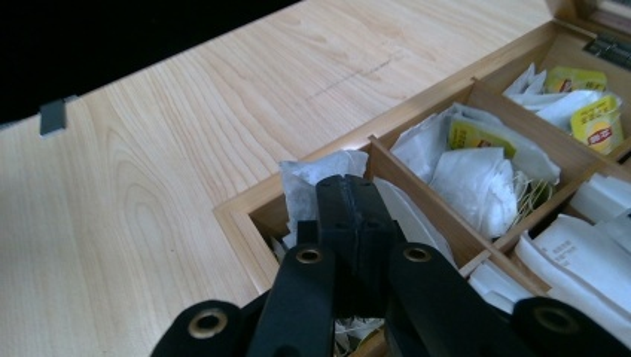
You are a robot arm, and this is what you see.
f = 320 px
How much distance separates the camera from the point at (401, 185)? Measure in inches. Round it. roughly 6 inches
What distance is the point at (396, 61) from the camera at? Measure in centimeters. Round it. roughly 31 centimeters
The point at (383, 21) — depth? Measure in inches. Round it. roughly 14 inches
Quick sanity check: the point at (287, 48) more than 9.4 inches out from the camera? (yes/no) yes
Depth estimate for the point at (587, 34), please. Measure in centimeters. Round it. roughly 18 centimeters
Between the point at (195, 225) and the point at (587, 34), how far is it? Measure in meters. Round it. roughly 0.27 meters
